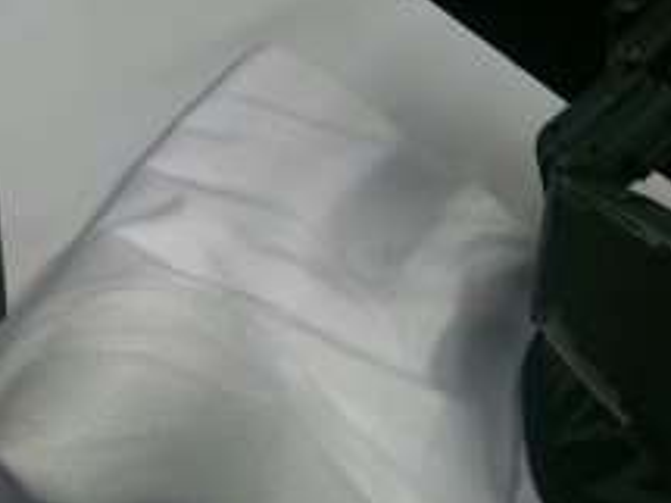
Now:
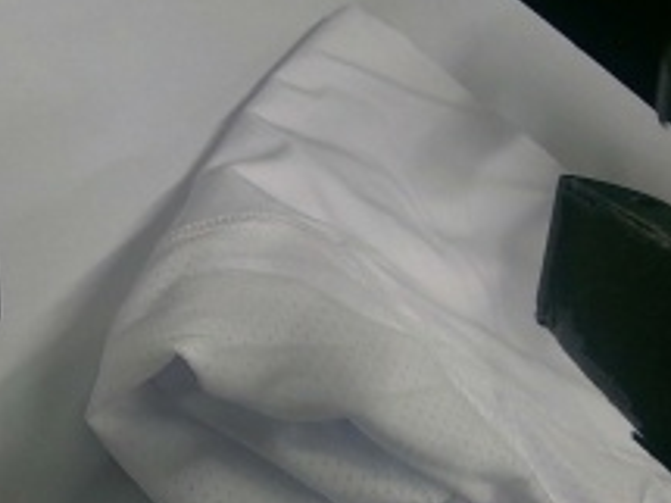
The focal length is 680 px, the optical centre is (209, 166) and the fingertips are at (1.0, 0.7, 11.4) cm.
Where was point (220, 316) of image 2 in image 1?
[59, 408]
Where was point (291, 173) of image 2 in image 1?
[180, 229]
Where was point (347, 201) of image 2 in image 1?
[244, 254]
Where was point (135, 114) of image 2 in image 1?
[24, 175]
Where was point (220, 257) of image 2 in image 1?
[75, 336]
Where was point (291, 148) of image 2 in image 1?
[186, 201]
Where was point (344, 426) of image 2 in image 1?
out of view
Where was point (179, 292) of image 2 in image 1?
[25, 380]
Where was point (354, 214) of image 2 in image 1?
[250, 266]
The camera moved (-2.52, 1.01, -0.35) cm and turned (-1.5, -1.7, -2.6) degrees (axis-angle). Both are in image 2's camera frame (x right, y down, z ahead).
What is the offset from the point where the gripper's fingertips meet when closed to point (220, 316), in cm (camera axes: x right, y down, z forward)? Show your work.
In image 1: (59, 408)
Lens distortion: small
With the camera's turn undone = (59, 408) rotated by (1.5, 1.7, 2.6) degrees = (71, 380)
Parallax in x = 71 − 220 = -149 px
Pixels from centre = 71 − 209 = -138 px
Depth = (focal length × move right − pixels from centre × move ahead) ÷ parallax = (680 × (-2.52) − (-138) × (-0.35)) ÷ (-149) = (-1713.6 − 48.3) ÷ (-149) = -1761.9 ÷ (-149) = 11.8 cm
Right of the camera = (x − centre x) × depth ÷ focal length = (220 − 209) × 11.8 ÷ 680 = 0.2 cm
Down from the camera = (y − centre y) × depth ÷ focal length = (316 − 166) × 11.8 ÷ 680 = 2.6 cm
From the fingertips = (right, down, depth) − fingertips = (0.2, 2.6, 11.8) − (1.0, 0.7, 11.4) = (-0.8, 1.9, 0.4) cm
Would the fingertips close on that exact spot? no
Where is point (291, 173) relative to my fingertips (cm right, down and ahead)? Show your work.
In image 1: (180, 229)
Lens distortion: small
With the camera's turn undone = (180, 229) rotated by (1.5, 1.7, 2.6) degrees = (198, 210)
Parallax in x = 198 − 291 = -93 px
Pixels from centre = 198 − 209 = -11 px
Depth = (focal length × move right − pixels from centre × move ahead) ÷ parallax = (680 × (-2.52) − (-11) × (-0.35)) ÷ (-93) = (-1713.6 − 3.85) ÷ (-93) = -1717.45 ÷ (-93) = 18.5 cm
Right of the camera = (x − centre x) × depth ÷ focal length = (291 − 209) × 18.5 ÷ 680 = 2.2 cm
Down from the camera = (y − centre y) × depth ÷ focal length = (173 − 166) × 18.5 ÷ 680 = 0.2 cm
From the fingertips = (right, down, depth) − fingertips = (2.2, 0.2, 18.5) − (1.0, 0.7, 11.4) = (1.2, -0.5, 7.1) cm
Would the fingertips close on that exact spot? no
